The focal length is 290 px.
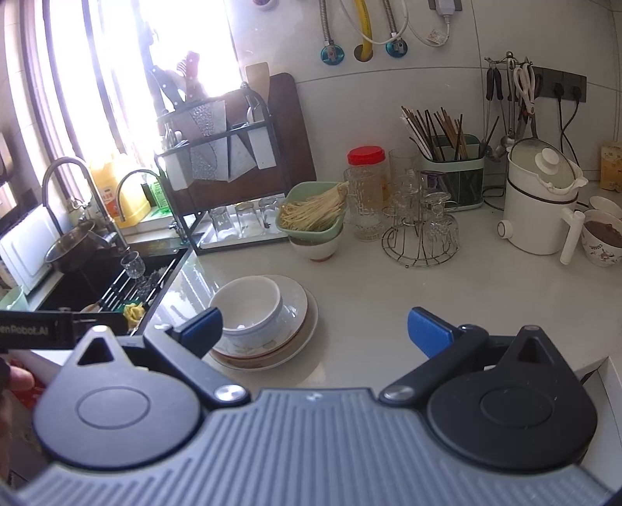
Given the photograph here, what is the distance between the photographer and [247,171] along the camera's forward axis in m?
0.663

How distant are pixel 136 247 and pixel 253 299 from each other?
0.657m

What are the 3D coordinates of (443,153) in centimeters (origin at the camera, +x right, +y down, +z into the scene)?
(30.3, -20.0, 61.0)

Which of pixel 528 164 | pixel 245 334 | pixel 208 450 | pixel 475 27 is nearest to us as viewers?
pixel 208 450

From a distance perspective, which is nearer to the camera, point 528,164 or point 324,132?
point 528,164

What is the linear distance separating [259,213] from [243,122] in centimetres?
24.6

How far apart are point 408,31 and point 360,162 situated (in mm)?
359

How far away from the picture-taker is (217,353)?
400 millimetres

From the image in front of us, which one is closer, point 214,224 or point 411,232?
point 411,232

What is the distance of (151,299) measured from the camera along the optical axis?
63.9 cm

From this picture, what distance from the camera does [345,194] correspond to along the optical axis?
21.33 inches

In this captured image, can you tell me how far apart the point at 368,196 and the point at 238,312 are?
0.345 m

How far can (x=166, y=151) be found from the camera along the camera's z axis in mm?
571

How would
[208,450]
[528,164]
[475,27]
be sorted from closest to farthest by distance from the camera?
[208,450] → [528,164] → [475,27]

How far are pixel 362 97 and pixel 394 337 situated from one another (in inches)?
21.63

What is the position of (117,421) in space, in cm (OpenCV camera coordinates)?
(-3.9, 3.6, 3.7)

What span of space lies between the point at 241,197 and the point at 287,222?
20.7cm

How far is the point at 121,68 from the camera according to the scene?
70.1 cm

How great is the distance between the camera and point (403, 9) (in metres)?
0.492

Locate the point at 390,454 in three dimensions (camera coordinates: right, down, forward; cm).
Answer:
(1.3, 3.7, 3.8)

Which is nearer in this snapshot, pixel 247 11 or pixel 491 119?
pixel 247 11

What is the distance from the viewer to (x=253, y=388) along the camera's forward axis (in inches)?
15.11

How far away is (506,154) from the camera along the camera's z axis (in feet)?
2.049
